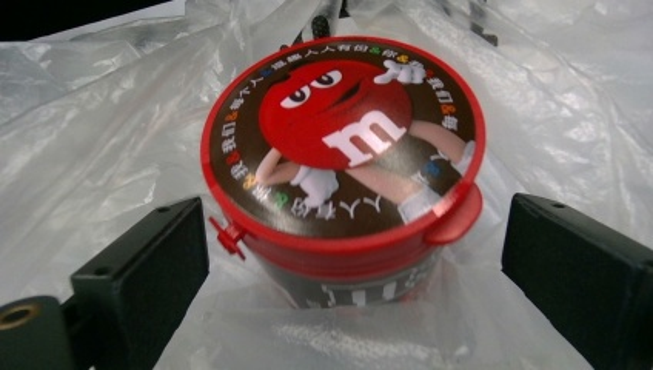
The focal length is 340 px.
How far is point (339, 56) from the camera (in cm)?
8.6
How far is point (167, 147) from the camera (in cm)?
17.7
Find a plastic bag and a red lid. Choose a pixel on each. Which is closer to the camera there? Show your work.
Plastic bag: pixel (100, 142), depth ≈ 18.2 cm
Red lid: pixel (344, 139), depth ≈ 7.1 cm
Compare the depths: 7.1 < 18.2
Closer: red lid
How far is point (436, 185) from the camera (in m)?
0.064
